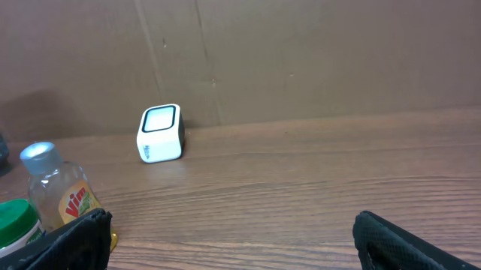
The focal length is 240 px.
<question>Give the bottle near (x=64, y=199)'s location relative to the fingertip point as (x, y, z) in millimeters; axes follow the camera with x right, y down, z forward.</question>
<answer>(-194, 38, 174)</answer>
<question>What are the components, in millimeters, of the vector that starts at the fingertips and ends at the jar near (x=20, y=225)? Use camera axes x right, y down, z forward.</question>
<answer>(-258, 74, 192)</answer>
